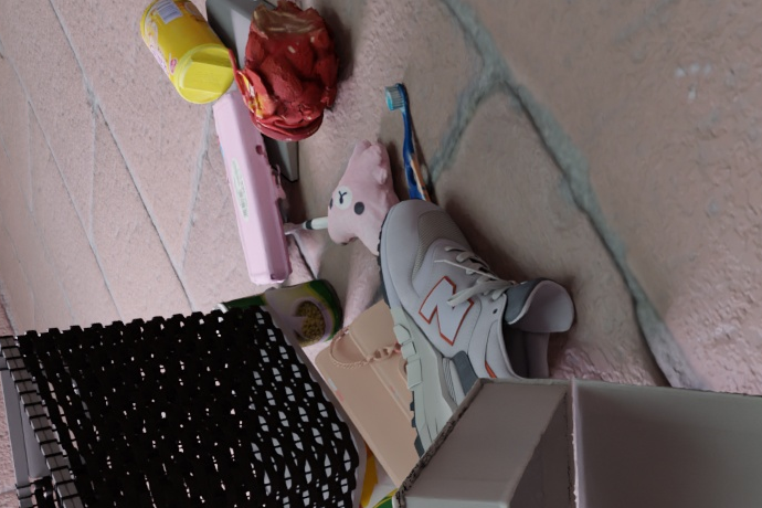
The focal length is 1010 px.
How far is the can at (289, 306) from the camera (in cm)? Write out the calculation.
Endpoints: (219, 308), (332, 286)
True span ≈ 11.9 cm
Span in pixels = √((332 - 219)² + (308 - 286)²) = 115 px
Distance from the camera = focal length · true span / span in pixels = 1010 · 11.9 / 115 = 104.5 cm
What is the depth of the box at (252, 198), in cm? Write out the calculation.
Endpoints: (233, 84), (276, 284)
True span ≈ 22.2 cm
Span in pixels = √((276 - 233)² + (284 - 84)²) = 205 px
Distance from the camera = focal length · true span / span in pixels = 1010 · 22.2 / 205 = 109.4 cm
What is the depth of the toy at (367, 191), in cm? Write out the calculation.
Endpoints: (378, 142), (338, 244)
True span ≈ 9.5 cm
Span in pixels = √((378 - 338)² + (244 - 142)²) = 110 px
Distance from the camera = focal length · true span / span in pixels = 1010 · 9.5 / 110 = 87.2 cm
